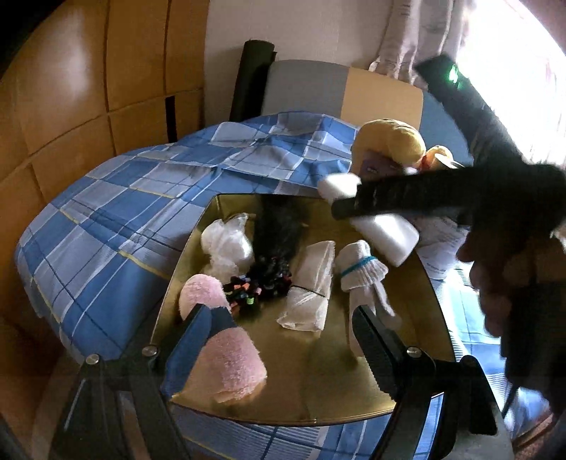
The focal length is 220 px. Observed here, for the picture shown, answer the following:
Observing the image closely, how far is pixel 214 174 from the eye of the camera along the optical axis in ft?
1.419

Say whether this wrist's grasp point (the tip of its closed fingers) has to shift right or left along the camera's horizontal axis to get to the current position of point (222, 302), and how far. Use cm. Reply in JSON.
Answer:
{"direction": "left", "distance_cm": 5.4}

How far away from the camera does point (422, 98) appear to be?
665mm

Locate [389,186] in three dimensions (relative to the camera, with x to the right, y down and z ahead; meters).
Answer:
(0.054, -0.030, 0.095)

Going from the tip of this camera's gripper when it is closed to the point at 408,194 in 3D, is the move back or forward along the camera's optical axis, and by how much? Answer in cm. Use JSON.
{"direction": "back", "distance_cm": 4.4}

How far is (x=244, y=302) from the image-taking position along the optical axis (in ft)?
0.685

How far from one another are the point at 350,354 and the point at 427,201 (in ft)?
0.567

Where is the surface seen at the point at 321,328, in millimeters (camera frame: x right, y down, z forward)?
(39, 79, 198)

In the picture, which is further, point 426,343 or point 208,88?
point 208,88

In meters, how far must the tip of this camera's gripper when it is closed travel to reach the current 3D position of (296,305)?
0.077

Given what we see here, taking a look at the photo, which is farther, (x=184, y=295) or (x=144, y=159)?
(x=144, y=159)

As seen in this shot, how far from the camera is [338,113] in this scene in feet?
2.643

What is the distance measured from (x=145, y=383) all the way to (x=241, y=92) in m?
1.210

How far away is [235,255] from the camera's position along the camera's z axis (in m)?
0.238

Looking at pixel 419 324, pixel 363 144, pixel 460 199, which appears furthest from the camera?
pixel 363 144

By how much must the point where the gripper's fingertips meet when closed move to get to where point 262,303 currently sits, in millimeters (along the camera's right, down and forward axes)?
(-20, 27, 101)

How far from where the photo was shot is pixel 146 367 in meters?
0.060

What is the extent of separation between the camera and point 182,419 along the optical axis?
136mm

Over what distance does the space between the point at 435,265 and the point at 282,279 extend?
0.233m

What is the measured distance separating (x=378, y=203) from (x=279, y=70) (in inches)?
41.58

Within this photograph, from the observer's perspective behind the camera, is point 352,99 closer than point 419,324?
No

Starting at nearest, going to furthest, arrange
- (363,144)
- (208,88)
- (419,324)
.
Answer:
(419,324), (363,144), (208,88)

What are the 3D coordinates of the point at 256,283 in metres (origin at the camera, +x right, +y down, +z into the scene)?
(-0.024, 0.037, 0.218)

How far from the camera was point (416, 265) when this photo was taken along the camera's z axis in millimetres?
231

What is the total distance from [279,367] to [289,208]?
21.3cm

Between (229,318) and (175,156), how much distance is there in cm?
53.0

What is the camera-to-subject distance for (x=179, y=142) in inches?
24.88
